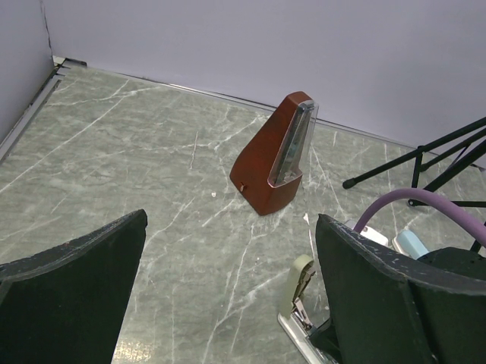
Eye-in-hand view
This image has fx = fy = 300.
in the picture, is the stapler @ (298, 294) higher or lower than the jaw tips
Lower
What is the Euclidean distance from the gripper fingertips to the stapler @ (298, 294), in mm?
Approx. 293 mm
